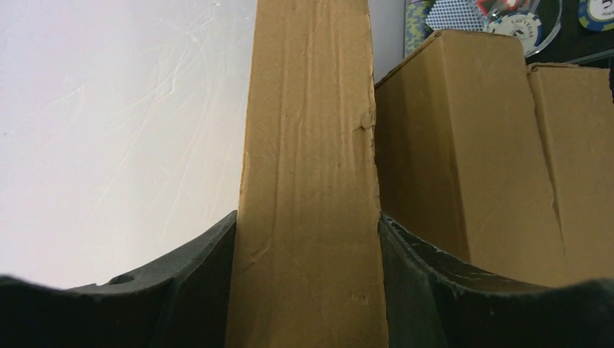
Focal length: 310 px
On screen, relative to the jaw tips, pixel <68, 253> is lower.
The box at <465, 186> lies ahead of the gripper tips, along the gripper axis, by 1.7 cm.
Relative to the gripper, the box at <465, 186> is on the right.
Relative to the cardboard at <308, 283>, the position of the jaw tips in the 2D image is higher.
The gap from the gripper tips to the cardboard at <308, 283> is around 4.1 cm.
